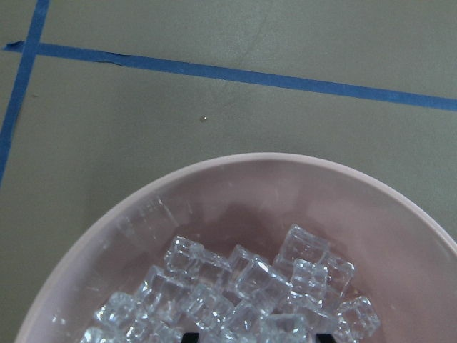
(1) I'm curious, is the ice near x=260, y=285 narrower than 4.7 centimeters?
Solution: yes
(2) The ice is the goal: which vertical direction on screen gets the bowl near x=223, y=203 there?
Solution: down
